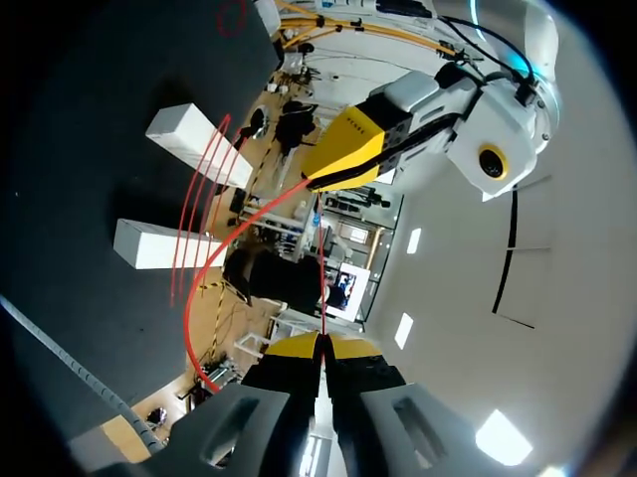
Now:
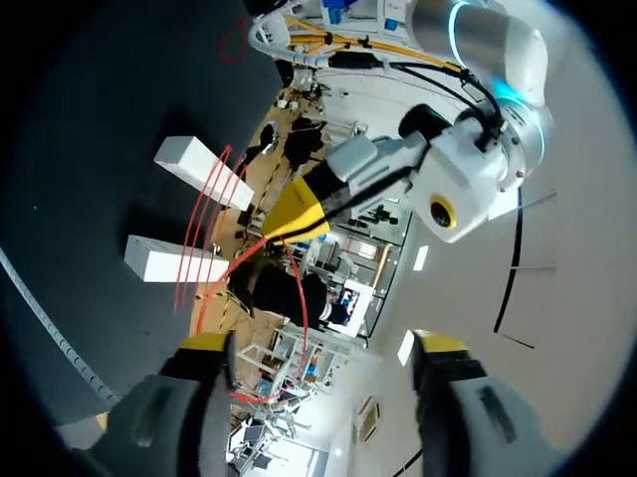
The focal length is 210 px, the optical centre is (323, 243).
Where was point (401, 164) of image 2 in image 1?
[451, 109]
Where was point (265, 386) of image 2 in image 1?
hidden
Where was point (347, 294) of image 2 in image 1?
[344, 278]
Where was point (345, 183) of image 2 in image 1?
[410, 114]
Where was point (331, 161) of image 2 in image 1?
[390, 92]
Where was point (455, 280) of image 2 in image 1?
[450, 262]
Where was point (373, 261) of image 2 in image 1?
[365, 245]
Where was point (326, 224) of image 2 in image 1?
[377, 169]
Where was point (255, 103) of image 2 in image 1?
[252, 79]
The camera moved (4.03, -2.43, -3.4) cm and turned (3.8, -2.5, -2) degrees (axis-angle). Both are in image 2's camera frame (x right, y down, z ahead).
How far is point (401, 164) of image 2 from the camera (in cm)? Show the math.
In image 1: (451, 109)
Lens distortion: too large to triangulate
Depth by eye: about 13.8 cm
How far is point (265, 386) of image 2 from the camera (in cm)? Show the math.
In image 1: hidden, so can't triangulate
Depth by eye: about 423.7 cm
